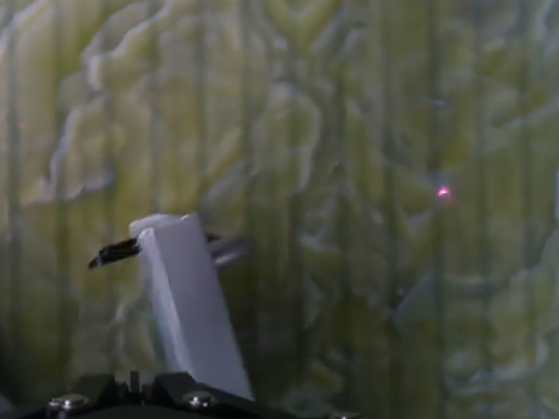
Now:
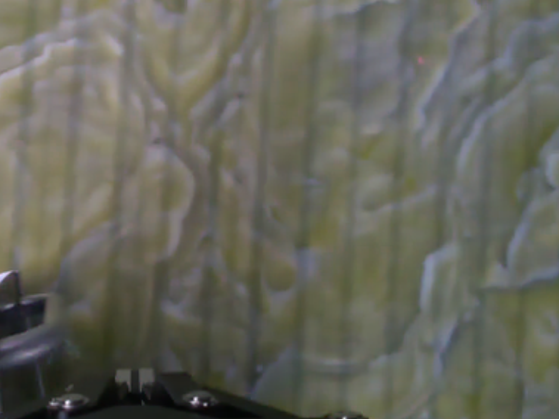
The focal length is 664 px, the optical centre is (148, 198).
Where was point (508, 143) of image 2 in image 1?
out of view
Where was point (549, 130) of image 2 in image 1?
out of view
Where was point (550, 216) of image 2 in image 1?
out of view
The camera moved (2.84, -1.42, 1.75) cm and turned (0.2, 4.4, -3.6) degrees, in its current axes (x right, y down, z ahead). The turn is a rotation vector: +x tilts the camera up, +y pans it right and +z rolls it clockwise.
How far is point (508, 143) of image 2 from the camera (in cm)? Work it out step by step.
Same point in image 1: out of view, so can't triangulate
Estimated depth ≈ 58.8 cm
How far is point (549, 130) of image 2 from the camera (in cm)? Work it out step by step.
Same point in image 1: out of view, so can't triangulate
Estimated depth ≈ 59.4 cm
